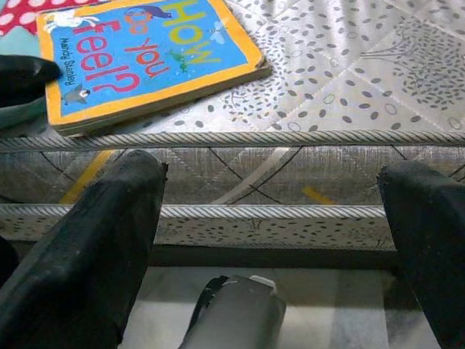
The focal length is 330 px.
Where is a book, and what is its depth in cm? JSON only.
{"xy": [146, 44], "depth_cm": 31.7}
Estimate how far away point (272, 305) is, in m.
0.293
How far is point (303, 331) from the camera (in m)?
0.568
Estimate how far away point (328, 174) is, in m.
0.254
